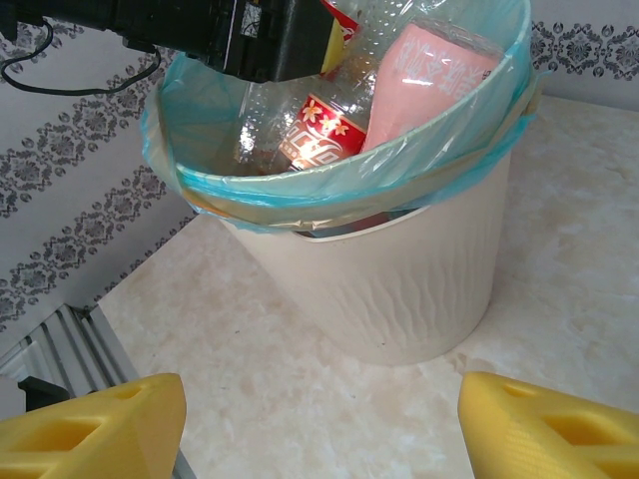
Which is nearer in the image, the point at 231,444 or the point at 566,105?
the point at 231,444

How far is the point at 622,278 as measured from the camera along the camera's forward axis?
399 millimetres

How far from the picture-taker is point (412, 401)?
39.3 centimetres

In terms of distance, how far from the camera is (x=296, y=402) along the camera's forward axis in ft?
1.42

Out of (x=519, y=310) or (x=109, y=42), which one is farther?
(x=109, y=42)

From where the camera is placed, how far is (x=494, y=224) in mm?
301

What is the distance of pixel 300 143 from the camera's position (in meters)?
0.28

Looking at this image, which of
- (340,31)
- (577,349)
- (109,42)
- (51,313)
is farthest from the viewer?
(51,313)

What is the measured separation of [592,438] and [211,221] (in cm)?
65.7

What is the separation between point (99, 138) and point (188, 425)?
447 mm

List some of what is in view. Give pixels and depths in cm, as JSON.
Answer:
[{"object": "pink label", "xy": [429, 75], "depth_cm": 20.6}, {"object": "bin", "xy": [399, 289], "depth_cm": 29.0}, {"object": "red label", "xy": [319, 131], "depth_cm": 27.0}]

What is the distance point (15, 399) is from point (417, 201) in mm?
391

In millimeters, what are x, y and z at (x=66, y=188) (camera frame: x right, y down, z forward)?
(-392, -86, 602)

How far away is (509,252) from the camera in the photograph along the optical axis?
0.46 meters

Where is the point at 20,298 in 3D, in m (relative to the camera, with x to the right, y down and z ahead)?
(-0.478, 0.088, 0.621)

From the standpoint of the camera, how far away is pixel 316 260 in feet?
0.84

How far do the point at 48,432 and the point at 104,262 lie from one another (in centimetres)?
70.5

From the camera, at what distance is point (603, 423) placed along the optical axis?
0.222ft
